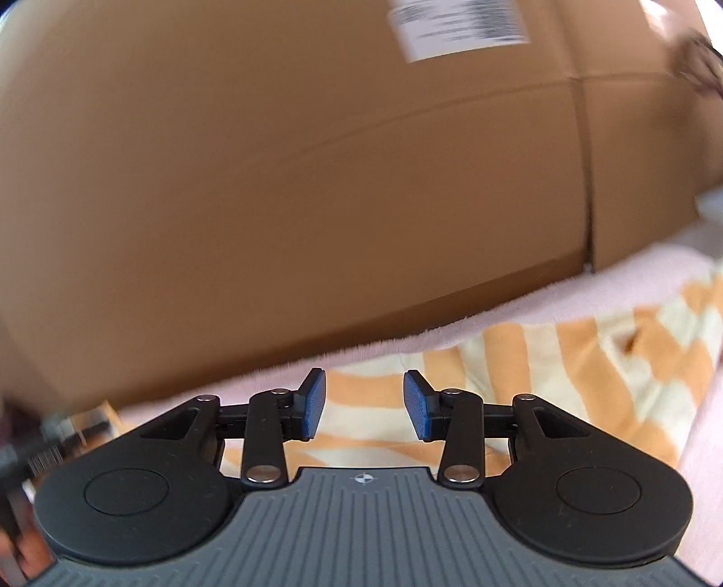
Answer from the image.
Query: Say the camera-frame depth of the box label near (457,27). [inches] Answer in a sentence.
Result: It's 5.4 in away.
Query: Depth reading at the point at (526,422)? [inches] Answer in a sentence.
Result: It's about 2.9 in away.
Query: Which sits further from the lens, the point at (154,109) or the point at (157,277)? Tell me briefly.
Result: Farther: the point at (157,277)
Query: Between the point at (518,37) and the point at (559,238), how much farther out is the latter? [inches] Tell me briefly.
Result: 2.7 in.
